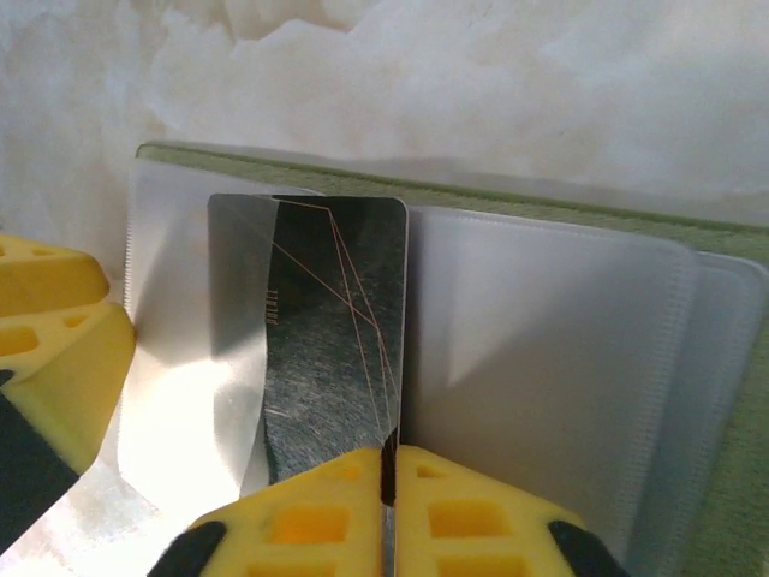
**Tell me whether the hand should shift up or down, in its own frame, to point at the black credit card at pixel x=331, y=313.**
Up

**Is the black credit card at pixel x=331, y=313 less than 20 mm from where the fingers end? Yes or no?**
No

